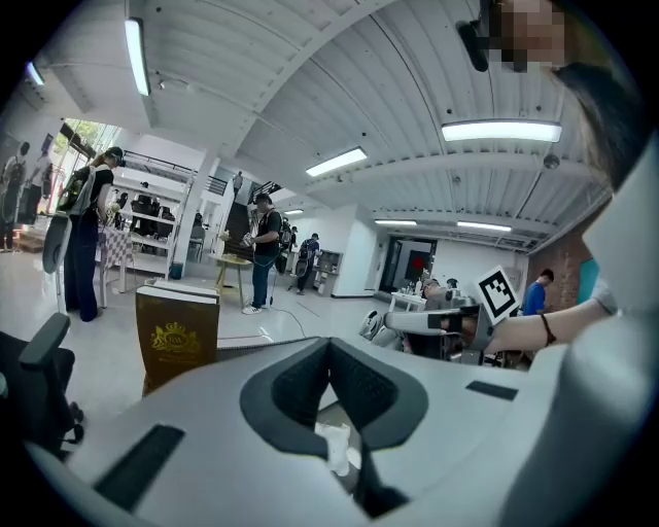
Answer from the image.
Question: Camera distance of the spot at pixel (x=326, y=331)? Measure in metres. Answer in JSON.
Answer: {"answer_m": 2.11}

Question: How far does the spot at pixel (x=226, y=304) lie from the point of view of this shot? Measure in metres. Answer in JSON.
Answer: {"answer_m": 2.03}

Question: Which is nearer to the camera, would you say: the spot at pixel (x=454, y=345) or the spot at pixel (x=381, y=213)? Answer in JSON.
Answer: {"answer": "spot at pixel (x=454, y=345)"}

Question: How far into the scene is the spot at pixel (x=394, y=166), counting from the camera? Measure in metres. Answer in JSON.
Answer: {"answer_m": 2.22}

Question: Let me know whether the spot at pixel (x=324, y=201) is farther from the camera than 10 metres. Answer in JSON.
Answer: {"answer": false}

